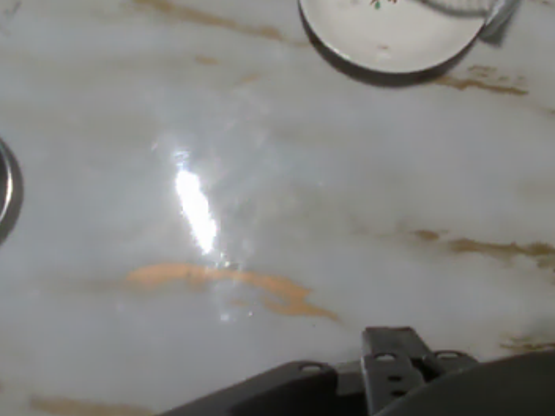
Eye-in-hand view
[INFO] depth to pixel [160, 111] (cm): 37
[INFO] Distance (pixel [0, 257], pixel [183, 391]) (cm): 11
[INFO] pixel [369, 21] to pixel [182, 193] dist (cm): 14
